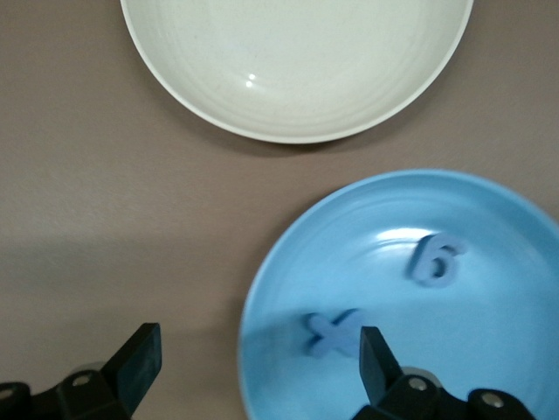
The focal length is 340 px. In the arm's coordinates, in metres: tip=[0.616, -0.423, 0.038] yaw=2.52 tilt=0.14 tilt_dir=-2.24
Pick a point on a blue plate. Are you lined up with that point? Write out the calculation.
Blue plate: at (484, 332)
Where the gripper would land: (263, 326)
Gap right in the image ≈ 0.130 m
Gap up in the image ≈ -0.009 m
Image right, in the arm's axes = (cos(yaw), sin(yaw)) = (cos(2.52), sin(2.52)) = (-0.813, 0.582)
Image up, in the arm's axes = (-sin(yaw), cos(yaw)) = (-0.582, -0.813)
Move = gap right * image right + gap up * image up = 0.130 * (-0.813, 0.582) + (-0.009) * (-0.582, -0.813) = (-0.100, 0.083) m
Target = tip + move = (0.616, -0.423) + (-0.100, 0.083) = (0.516, -0.340) m
Length of the move = sqrt((-0.100)^2 + 0.083^2) = 0.130 m
Lined up (within 0.02 m)? 0.130 >= 0.02, so no
